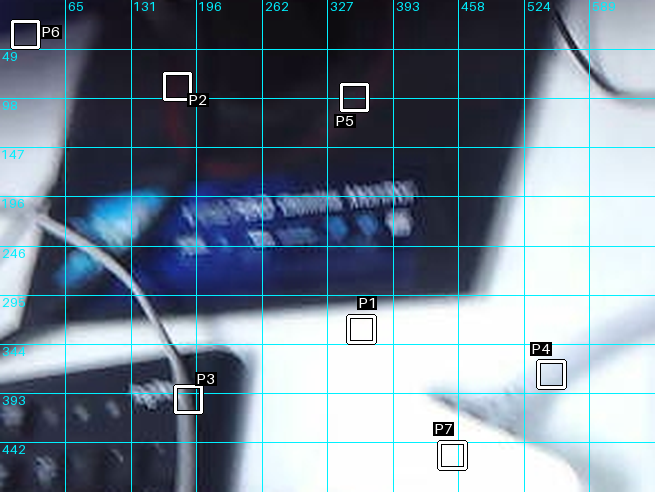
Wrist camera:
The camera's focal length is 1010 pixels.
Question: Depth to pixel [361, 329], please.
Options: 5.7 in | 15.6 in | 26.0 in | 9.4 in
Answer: 15.6 in

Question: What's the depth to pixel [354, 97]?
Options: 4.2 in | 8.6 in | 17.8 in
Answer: 17.8 in

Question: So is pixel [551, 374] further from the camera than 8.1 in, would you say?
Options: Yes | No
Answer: Yes

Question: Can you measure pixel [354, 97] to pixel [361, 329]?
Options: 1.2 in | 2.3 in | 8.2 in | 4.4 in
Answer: 4.4 in

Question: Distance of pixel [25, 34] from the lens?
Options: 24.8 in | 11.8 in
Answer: 24.8 in

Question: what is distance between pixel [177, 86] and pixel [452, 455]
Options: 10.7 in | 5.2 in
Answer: 10.7 in

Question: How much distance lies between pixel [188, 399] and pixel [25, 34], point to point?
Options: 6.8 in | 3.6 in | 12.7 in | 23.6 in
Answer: 12.7 in

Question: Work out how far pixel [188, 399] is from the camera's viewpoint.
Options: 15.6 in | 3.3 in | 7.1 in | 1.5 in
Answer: 15.6 in

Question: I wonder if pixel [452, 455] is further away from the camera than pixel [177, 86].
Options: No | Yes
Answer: No

